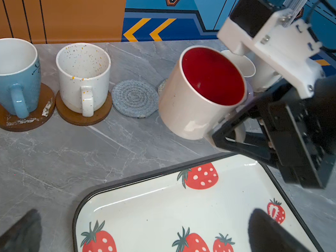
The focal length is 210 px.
Is the bare grey woven coaster seen at (x=134, y=98) left or right of the robot hand?
Left.
Estimate the camera's range to the bare grey woven coaster seen at (x=134, y=98). Report lengths in centimeters.
46.9 cm.
